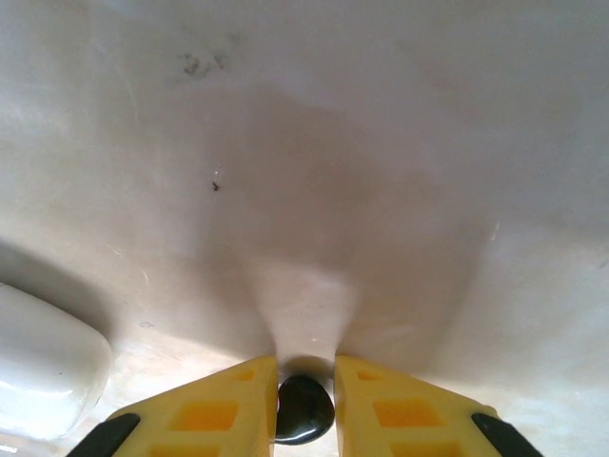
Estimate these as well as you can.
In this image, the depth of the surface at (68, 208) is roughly 7 cm.
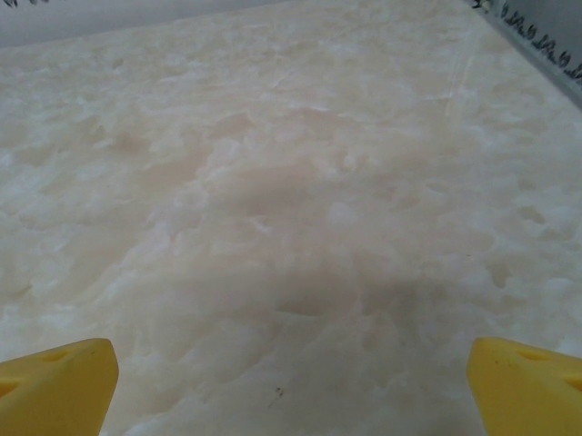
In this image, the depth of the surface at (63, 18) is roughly 41 cm.
